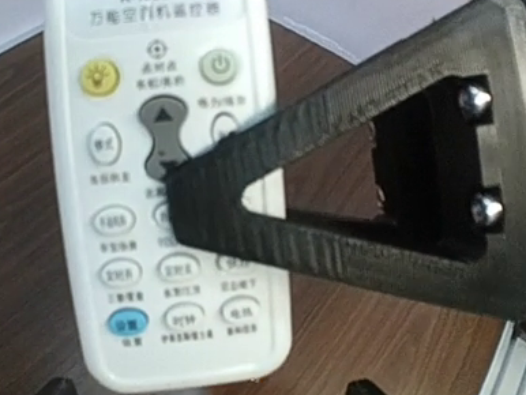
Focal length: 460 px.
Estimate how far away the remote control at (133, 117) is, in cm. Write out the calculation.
True size: about 4.7 cm
Opposite edges: (51, 124), (275, 105)
Size in the image = sqrt((275 - 51)^2 + (124 - 105)^2) = 225 px
Distance = focal length * true size / size in the image = 460 * 4.7 / 225 = 9.6 cm
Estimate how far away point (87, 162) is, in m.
0.09
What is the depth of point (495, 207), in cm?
7.2
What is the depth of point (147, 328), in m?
0.10
